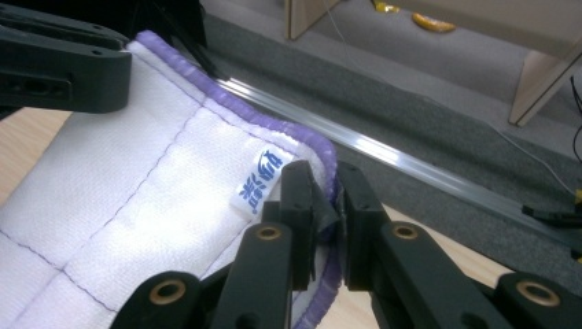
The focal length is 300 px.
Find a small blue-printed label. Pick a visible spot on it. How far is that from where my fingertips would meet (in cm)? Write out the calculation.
Where the fingertips would meet: pixel (314, 181), depth ≈ 11.2 cm
Small blue-printed label: pixel (253, 191), depth ≈ 9.9 cm
Forward = object depth − fingertip depth = 9.9 − 11.2 = -1.3 cm
Right of the fingertips ≈ -2.1 cm
Down from the fingertips ≈ 0.2 cm
Straight-line distance = √(forward² + right² + down²) = √((-1.3)² + (-2.1)² + 0.2²) = 2.5 cm
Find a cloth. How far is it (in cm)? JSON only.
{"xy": [120, 213], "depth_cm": 10.2}
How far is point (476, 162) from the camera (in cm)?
117.5
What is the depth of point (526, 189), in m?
1.109
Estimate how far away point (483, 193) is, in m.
1.086
